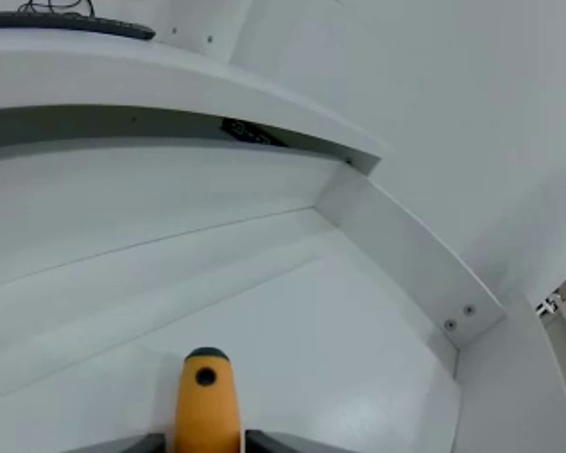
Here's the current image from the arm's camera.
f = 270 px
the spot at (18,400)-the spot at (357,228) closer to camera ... the spot at (18,400)
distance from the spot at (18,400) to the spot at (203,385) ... 0.079 metres
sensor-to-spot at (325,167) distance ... 0.360 metres
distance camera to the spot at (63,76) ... 0.058 metres
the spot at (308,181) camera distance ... 0.349 metres
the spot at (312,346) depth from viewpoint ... 0.172 metres
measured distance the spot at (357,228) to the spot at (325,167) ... 0.093 metres
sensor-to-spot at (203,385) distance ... 0.083 metres
